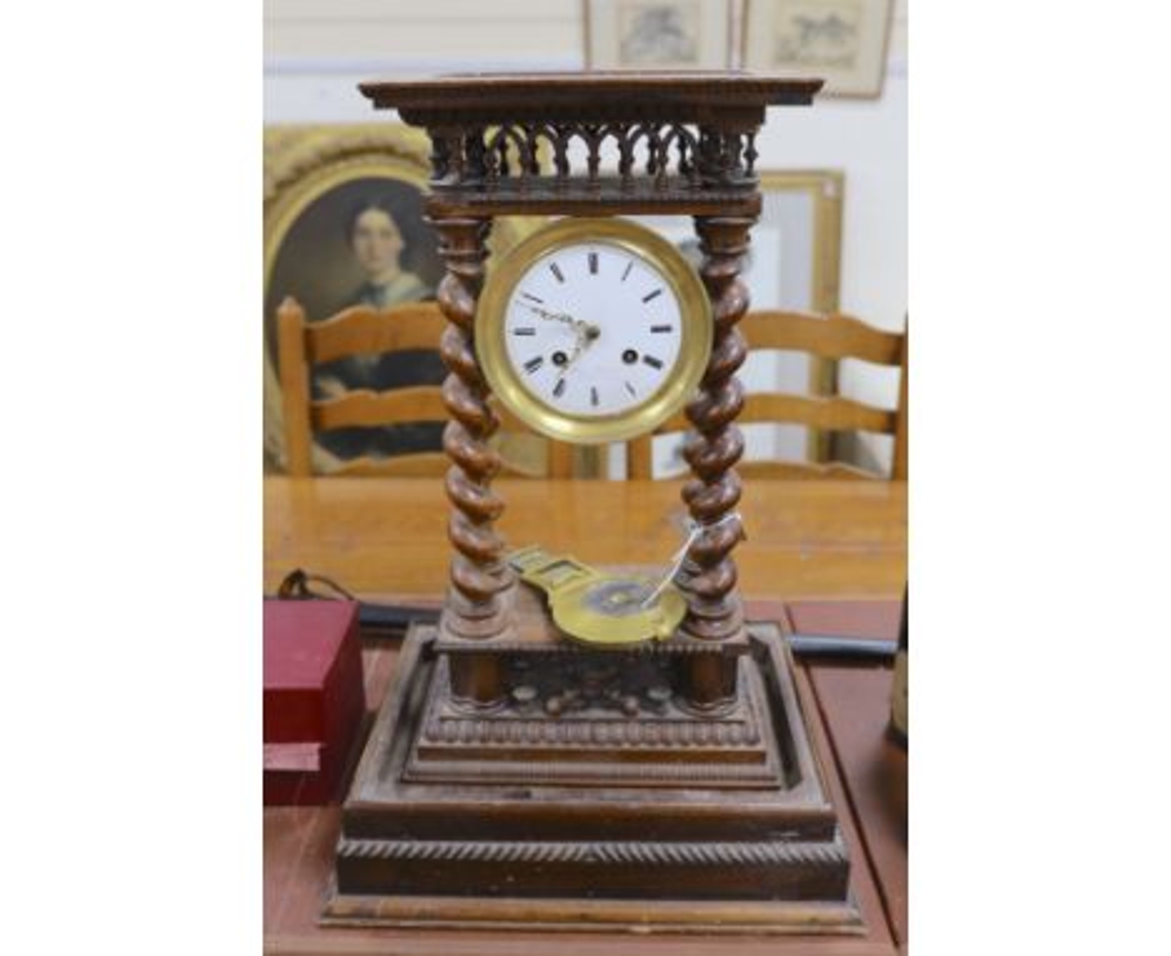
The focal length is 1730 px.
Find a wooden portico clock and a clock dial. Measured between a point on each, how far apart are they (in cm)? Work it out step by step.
Wooden portico clock: at (549, 644), depth ≈ 100.7 cm
Clock dial: at (594, 331), depth ≈ 97.7 cm
Gap in the image plane ≈ 18.1 cm
Depth gap = 100.7 − 97.7 = 3.0 cm
Total distance = √(gap in the image plane² + depth gap²) = √(18.1² + 3.0²) = 18.3 cm
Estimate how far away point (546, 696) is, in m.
1.03
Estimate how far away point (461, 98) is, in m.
0.93
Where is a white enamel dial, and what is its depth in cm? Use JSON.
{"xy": [594, 329], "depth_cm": 97.7}
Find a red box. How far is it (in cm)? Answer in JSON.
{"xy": [311, 699], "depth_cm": 103.0}
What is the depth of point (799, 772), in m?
1.01
